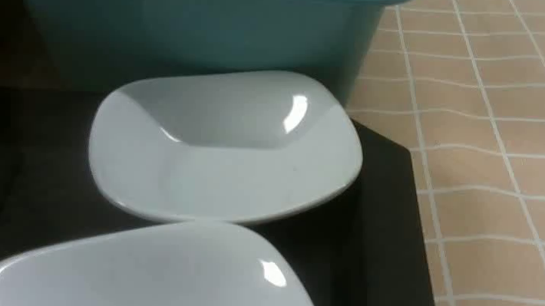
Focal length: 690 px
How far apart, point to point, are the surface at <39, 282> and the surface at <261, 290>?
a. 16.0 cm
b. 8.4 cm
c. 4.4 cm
b
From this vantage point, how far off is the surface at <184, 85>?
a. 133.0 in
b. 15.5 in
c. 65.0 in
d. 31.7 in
b
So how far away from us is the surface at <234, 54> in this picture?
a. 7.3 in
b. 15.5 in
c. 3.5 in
b
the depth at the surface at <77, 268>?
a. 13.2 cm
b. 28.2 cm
b
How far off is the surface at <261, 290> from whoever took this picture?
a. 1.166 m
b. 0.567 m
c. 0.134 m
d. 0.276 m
d
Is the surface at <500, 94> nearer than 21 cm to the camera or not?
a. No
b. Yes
a
